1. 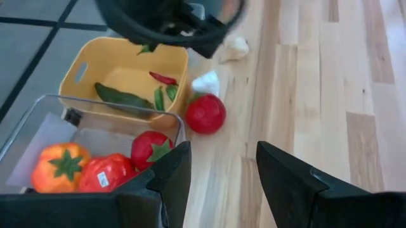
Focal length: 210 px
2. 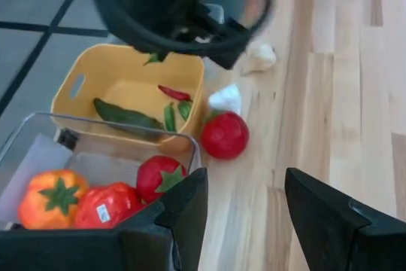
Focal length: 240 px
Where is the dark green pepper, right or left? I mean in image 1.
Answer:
left
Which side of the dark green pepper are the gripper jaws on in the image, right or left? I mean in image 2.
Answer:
right
